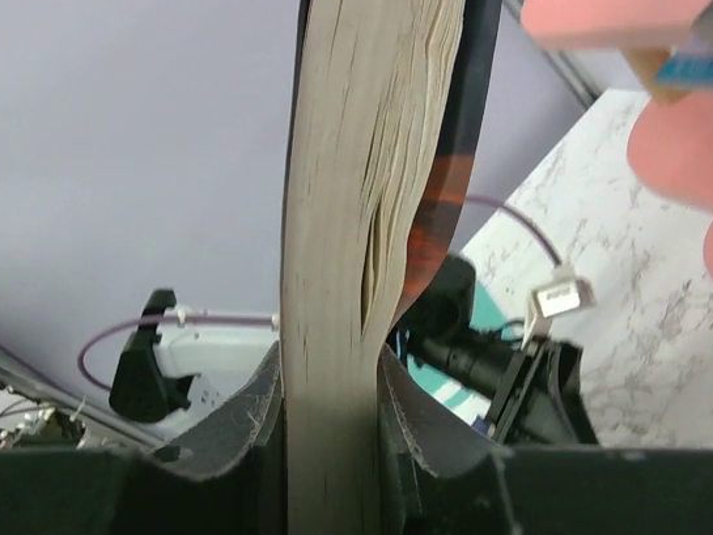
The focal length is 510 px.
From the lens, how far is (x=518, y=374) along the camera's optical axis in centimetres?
43.6

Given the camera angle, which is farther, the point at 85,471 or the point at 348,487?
the point at 348,487

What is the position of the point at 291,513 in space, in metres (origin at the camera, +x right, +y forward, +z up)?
(-0.013, 0.100, -0.049)

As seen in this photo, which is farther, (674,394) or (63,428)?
(63,428)

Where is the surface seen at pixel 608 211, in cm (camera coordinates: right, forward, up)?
(35.4, 72.5, 7.8)

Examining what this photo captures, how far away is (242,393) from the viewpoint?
0.106m

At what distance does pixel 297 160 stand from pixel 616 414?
555 millimetres

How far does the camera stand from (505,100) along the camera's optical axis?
3.003 ft

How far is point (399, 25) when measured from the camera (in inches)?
3.86

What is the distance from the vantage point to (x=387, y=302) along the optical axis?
109 millimetres

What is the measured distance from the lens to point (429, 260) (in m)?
0.120

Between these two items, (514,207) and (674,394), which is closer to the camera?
(674,394)

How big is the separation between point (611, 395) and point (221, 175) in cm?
64.4

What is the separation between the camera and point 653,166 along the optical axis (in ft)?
1.428

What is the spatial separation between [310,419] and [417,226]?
48 mm

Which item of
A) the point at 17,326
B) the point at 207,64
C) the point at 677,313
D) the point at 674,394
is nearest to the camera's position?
the point at 674,394

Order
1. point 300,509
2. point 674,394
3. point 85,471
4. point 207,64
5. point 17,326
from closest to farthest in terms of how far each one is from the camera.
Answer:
point 85,471, point 300,509, point 674,394, point 207,64, point 17,326

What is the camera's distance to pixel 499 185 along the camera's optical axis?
97.0 centimetres

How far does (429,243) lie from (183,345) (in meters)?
0.428

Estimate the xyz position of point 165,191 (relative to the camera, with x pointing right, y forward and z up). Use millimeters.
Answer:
(-312, 829, 124)

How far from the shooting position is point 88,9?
0.716m

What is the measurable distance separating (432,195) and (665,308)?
22.20 inches

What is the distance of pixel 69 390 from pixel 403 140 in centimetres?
100.6
